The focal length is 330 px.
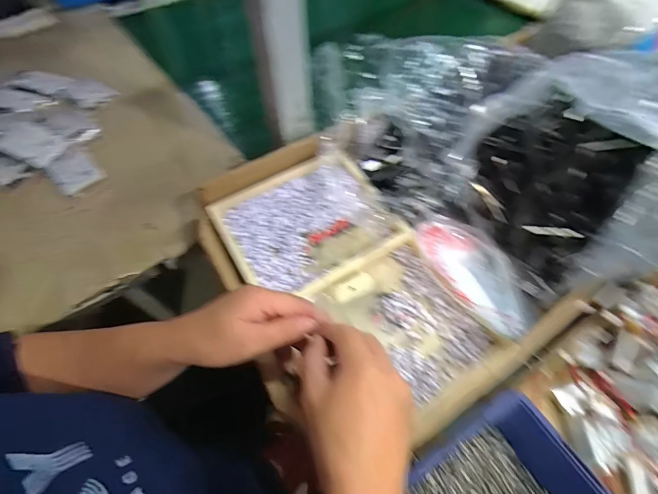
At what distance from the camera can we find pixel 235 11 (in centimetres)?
80.4

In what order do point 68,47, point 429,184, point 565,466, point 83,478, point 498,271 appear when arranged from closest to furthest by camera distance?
1. point 83,478
2. point 565,466
3. point 498,271
4. point 429,184
5. point 68,47

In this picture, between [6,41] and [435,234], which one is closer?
[435,234]

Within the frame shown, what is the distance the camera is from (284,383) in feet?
1.04

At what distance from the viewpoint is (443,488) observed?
10.52 inches

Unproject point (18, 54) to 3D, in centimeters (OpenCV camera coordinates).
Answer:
(-65.4, -40.5, 69.2)

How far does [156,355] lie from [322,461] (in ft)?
0.48

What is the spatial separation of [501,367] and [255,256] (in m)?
0.28

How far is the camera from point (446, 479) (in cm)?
26.9

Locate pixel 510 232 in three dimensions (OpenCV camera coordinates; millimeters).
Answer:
(200, -16, 362)

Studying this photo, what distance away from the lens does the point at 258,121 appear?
0.55m

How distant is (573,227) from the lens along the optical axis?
0.32 meters

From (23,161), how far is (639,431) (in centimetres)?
78.9

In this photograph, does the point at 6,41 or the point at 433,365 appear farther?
the point at 6,41

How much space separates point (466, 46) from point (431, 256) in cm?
24.7

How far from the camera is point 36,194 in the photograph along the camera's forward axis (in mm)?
471

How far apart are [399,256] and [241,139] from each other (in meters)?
0.37

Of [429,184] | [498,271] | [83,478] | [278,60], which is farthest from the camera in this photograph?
[278,60]

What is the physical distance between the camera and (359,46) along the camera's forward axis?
0.36 m

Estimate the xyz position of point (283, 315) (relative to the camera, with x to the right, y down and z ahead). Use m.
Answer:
(-0.037, 0.056, 0.270)

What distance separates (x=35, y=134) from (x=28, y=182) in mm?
76

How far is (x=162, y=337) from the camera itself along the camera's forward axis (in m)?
0.26

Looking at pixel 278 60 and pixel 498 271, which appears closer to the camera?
pixel 498 271
